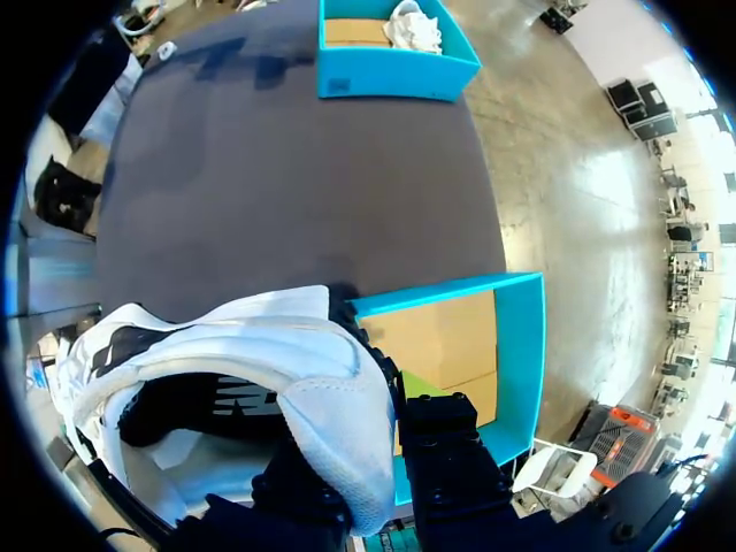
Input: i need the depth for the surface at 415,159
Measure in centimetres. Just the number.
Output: 41.8
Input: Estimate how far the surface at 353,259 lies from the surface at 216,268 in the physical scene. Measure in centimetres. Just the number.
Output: 24.9
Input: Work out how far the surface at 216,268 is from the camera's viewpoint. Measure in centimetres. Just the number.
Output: 35.3
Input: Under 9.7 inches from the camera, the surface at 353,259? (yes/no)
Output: no
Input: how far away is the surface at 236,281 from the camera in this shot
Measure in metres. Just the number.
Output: 0.362
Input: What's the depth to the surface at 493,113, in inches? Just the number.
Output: 53.1
